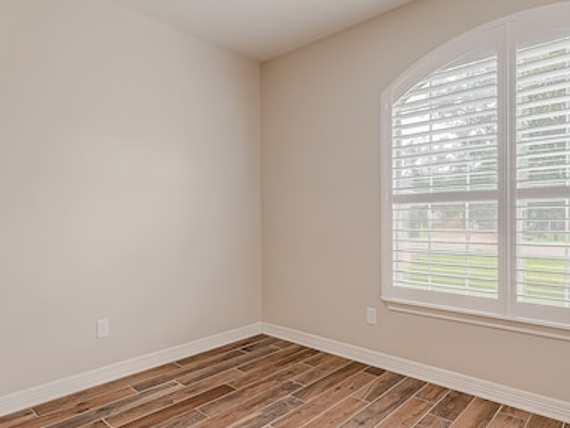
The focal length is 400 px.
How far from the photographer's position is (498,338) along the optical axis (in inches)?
102

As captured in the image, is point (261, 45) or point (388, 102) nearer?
point (388, 102)

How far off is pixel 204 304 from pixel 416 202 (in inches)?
78.5

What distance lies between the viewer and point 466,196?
8.88ft

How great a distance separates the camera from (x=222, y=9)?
9.98 ft

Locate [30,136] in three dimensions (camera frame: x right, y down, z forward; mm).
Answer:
(-1613, -487, 2522)

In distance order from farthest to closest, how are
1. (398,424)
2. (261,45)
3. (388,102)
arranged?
(261,45)
(388,102)
(398,424)

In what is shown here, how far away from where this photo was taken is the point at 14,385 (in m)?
2.44

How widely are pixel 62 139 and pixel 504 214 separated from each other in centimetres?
290

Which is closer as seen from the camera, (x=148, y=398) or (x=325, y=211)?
(x=148, y=398)

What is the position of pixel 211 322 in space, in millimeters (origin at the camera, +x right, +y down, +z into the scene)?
(-666, 985, 3611)

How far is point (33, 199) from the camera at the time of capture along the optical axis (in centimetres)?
253

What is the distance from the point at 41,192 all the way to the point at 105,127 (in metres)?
0.64

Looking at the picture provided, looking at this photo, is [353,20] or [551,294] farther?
[353,20]

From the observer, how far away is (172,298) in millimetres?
3313

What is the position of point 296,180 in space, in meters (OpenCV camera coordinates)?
(0.11, -0.31, 3.75)

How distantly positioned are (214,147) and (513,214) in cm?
242

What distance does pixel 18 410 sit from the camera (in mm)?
2417

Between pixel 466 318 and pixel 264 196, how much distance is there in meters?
2.15

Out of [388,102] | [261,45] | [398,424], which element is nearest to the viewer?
[398,424]

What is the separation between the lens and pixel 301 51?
3.72 m

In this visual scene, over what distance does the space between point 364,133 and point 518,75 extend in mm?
1112

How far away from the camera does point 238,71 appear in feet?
12.7
